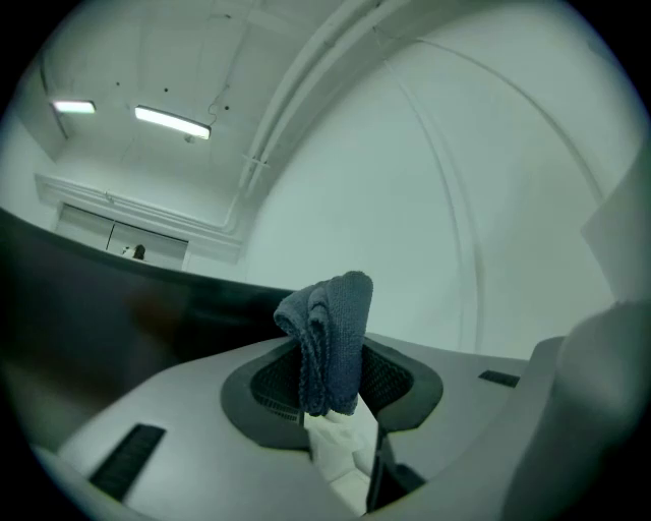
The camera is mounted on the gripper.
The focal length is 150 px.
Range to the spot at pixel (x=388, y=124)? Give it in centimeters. The spot at pixel (x=388, y=124) sits about 49.9 centimeters away.
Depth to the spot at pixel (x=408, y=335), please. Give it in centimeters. Around 29.7 centimeters.
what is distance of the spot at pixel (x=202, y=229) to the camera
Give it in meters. Roughly 2.218 meters from the viewpoint.
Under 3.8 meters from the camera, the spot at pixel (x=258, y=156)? Yes.
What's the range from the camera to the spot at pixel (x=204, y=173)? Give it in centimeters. Depth: 224.1 centimeters.
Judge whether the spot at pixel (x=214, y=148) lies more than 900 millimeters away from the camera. Yes.
